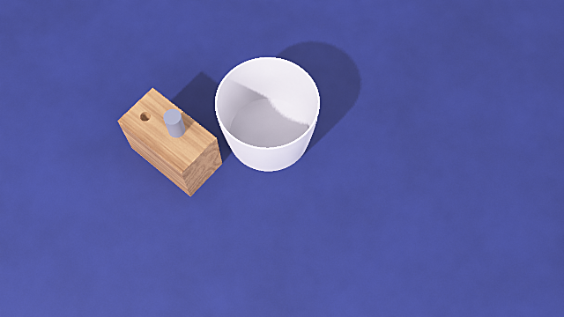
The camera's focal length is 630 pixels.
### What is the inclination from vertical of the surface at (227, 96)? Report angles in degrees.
about 6°

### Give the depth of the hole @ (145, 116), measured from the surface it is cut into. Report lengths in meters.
about 0.005 m

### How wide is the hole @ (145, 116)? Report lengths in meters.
about 0.008 m

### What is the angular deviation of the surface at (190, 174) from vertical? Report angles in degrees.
about 0°

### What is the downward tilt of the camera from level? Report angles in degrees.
about 66°

